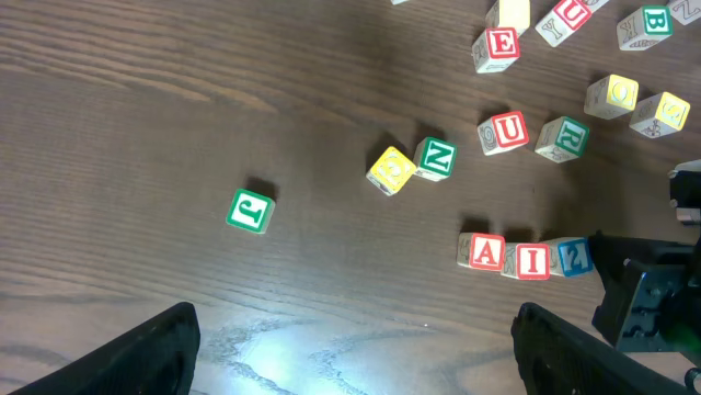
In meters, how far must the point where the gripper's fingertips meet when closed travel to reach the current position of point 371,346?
0.246

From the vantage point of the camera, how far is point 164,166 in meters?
0.319

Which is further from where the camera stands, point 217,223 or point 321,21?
point 321,21

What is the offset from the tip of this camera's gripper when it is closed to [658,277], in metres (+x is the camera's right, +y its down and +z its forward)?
(0.192, 0.016, 0.125)

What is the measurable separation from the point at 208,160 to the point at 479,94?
10.51 inches

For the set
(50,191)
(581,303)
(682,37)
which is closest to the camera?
(50,191)

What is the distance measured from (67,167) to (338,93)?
0.251 m

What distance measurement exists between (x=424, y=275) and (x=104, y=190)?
297mm

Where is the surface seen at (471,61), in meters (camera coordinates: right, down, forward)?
(0.119, -0.136, 0.355)

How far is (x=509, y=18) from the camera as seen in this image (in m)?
0.331

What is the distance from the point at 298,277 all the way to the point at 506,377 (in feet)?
0.703

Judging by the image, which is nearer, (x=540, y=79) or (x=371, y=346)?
(x=371, y=346)

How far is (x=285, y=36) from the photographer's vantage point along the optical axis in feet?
1.118

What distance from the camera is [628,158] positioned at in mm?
360

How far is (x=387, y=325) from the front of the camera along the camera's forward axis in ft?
1.057

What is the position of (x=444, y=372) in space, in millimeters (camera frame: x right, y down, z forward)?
(84, 159, 322)

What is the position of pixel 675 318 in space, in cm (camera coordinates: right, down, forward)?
(20.3, 7.6, 22.1)

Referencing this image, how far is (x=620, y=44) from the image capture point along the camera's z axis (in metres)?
0.370

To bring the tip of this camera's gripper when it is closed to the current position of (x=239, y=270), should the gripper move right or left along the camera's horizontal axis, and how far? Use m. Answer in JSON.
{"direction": "left", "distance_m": 0.099}

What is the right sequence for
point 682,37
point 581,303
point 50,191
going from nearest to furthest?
point 50,191, point 581,303, point 682,37

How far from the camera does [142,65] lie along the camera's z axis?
12.85 inches

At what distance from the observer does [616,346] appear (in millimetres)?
236

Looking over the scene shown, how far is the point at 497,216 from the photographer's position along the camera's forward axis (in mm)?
341

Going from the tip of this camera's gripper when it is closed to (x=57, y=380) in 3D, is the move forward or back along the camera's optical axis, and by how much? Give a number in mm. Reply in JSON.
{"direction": "back", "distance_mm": 36}

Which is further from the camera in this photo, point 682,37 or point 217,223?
point 682,37

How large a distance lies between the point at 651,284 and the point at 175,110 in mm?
389

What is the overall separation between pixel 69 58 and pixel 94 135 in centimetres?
7.6
